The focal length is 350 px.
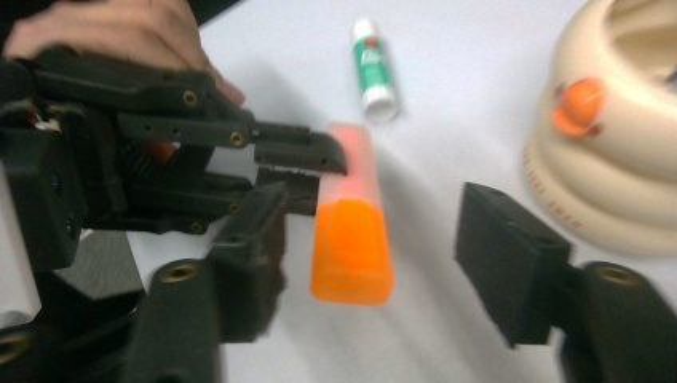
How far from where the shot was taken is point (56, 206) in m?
0.126

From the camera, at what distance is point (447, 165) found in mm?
231

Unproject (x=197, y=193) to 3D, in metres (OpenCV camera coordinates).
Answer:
(-0.065, 0.001, 0.161)

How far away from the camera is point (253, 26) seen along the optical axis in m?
0.379

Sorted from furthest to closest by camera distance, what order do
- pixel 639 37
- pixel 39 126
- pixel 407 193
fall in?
pixel 407 193
pixel 639 37
pixel 39 126

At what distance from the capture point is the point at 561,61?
0.139m

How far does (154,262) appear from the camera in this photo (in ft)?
0.836

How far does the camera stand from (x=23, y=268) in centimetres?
11.8

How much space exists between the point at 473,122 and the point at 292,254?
6.06 inches

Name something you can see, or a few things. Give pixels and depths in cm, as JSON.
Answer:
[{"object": "bright orange cap", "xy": [353, 246], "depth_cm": 11.7}]

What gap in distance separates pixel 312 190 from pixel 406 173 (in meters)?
0.094

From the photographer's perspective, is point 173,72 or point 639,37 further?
point 639,37

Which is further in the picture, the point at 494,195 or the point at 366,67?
the point at 366,67

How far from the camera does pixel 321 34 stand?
0.339 metres

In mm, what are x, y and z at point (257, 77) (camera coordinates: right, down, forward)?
(-76, -108, 331)

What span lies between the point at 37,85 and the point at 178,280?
11.1 centimetres

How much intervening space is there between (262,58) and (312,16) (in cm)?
7.0

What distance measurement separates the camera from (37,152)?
0.385ft
